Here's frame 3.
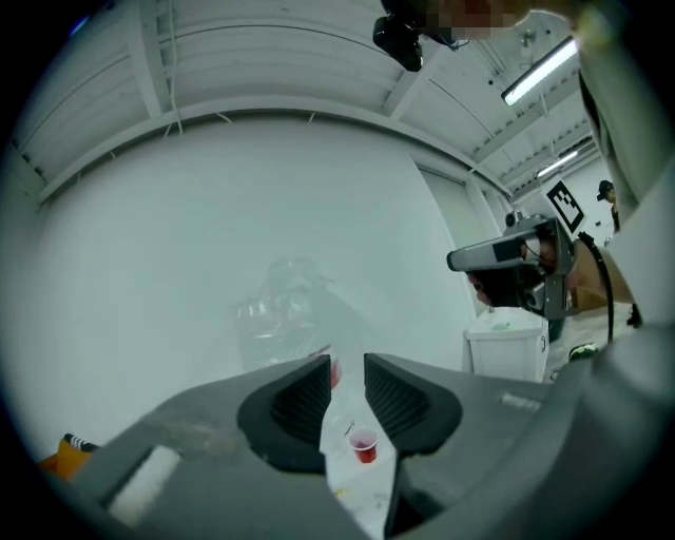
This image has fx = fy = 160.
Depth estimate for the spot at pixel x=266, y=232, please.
About 726 millimeters.

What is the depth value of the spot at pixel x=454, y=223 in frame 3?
About 1425 millimeters.

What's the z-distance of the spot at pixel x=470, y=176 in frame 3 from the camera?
About 1689 millimeters.

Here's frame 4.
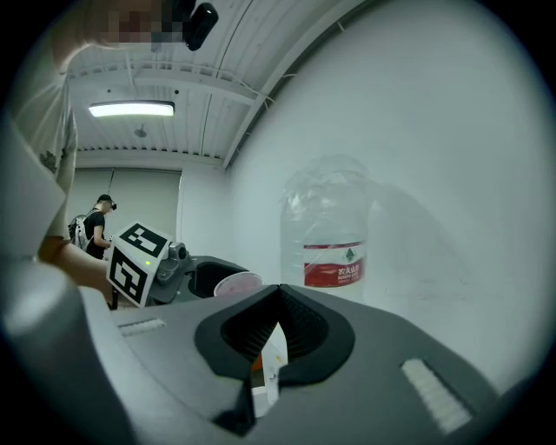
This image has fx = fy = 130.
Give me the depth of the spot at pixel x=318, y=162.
About 354 millimeters.

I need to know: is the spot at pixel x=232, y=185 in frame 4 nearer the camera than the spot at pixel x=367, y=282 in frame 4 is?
No.

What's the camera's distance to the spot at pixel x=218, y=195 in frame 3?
About 688 millimeters.

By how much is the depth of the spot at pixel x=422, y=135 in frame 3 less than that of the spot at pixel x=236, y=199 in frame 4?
1060 millimeters.

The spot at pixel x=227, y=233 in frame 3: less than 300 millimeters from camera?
No.

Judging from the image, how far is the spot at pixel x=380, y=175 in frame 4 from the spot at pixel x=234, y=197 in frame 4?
About 2293 millimeters.

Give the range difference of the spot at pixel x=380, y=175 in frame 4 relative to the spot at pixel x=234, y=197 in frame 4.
About -1896 millimeters.

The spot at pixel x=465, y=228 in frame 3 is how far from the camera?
About 1496 millimeters.

